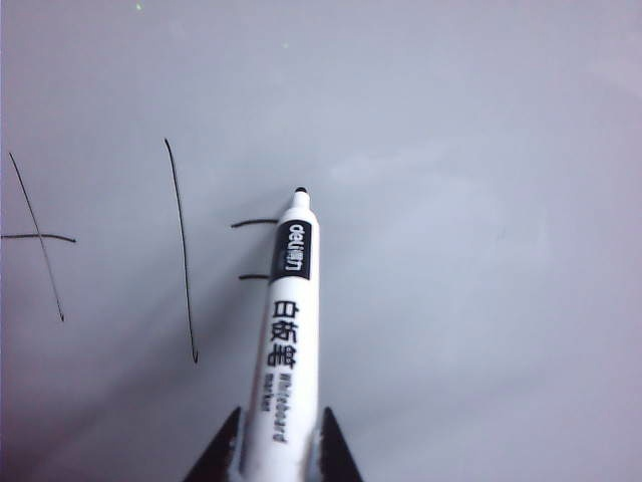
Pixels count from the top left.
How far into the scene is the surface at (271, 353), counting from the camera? approx. 10.4 centimetres
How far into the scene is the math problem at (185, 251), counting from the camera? approx. 22.3 centimetres
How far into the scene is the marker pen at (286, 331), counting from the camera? approx. 10.9 centimetres
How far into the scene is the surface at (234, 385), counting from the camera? approx. 25.6 centimetres
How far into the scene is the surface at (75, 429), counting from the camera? approx. 34.1 centimetres
